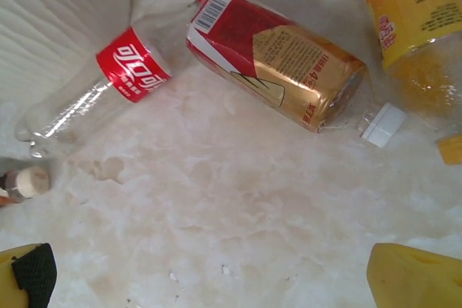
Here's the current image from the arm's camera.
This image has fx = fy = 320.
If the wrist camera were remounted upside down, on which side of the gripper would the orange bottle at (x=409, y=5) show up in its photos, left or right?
left

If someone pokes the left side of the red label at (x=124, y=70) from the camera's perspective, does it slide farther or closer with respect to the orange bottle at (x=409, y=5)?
closer

